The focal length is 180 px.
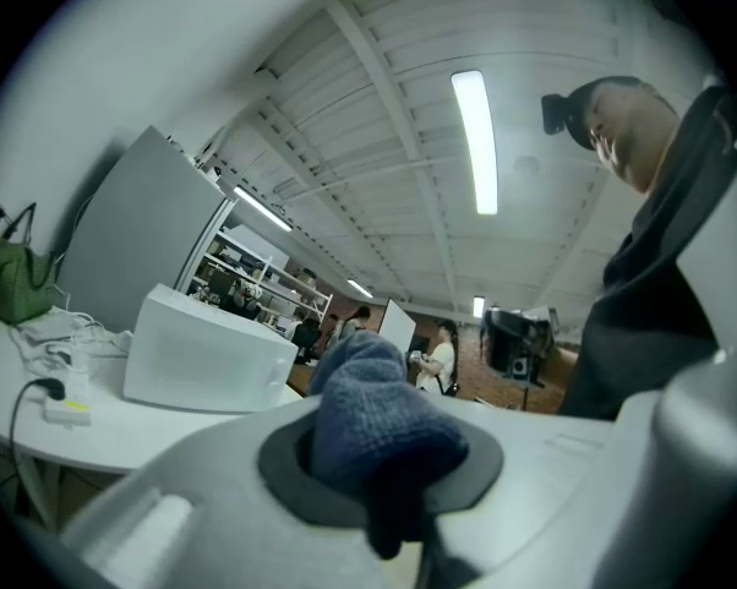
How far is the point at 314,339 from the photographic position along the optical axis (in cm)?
306.3

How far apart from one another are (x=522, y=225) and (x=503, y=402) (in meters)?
3.82

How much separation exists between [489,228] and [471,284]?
1.75 meters

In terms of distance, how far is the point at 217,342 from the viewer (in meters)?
0.37

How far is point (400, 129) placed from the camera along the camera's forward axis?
3.916 ft

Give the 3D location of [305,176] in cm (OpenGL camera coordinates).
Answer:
(-82.7, 155.8, -213.6)

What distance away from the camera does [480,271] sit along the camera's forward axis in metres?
3.00

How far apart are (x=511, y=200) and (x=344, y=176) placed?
1.97 meters

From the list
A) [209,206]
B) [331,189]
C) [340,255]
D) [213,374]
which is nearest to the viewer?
[213,374]

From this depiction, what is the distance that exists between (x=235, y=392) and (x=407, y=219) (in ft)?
8.85

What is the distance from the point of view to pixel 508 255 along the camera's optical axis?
2326mm

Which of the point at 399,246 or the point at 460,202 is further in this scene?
the point at 399,246

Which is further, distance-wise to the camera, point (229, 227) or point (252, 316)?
point (229, 227)

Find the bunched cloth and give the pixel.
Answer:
[377, 416]

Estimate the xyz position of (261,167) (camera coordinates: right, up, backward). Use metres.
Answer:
(-1.621, 1.951, -2.258)

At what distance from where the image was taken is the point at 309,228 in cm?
370.6

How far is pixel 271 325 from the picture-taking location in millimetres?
3309

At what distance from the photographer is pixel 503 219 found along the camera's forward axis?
6.001 feet
